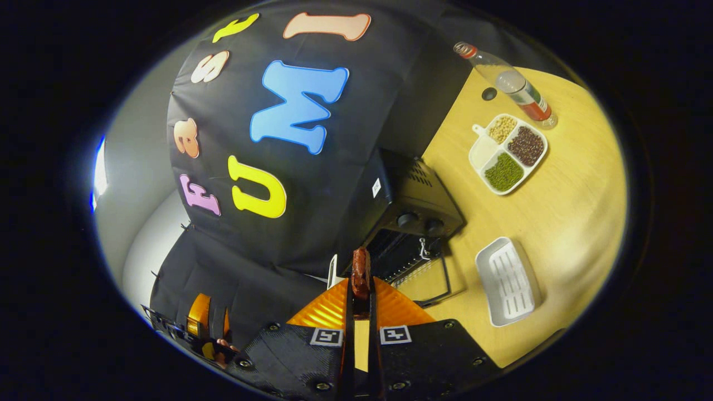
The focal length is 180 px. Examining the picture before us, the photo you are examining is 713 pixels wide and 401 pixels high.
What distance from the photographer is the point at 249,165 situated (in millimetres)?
607

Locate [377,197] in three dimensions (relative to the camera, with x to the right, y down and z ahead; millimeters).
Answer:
(37, -15, 331)

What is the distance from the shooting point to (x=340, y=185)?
653mm

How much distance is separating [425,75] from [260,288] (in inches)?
57.61

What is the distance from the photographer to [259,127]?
0.51m

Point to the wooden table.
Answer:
[562,223]

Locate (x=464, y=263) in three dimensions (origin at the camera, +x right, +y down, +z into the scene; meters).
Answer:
(0.212, 0.132, 0.292)

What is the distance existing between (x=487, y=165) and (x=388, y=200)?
0.22 meters

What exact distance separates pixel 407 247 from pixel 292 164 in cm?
49.5

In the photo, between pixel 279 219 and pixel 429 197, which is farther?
pixel 279 219

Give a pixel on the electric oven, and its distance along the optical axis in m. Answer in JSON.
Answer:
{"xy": [409, 223], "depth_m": 0.290}

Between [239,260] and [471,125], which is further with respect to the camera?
[239,260]

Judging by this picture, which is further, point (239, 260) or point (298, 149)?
point (239, 260)

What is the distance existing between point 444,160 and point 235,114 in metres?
0.74

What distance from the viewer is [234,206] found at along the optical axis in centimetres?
74.3

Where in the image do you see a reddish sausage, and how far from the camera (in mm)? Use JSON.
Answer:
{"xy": [360, 273], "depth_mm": 114}

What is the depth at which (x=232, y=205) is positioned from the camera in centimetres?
74.2

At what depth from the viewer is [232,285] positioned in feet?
3.05

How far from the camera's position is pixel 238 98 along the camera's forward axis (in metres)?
0.43

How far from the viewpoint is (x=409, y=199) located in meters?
0.28
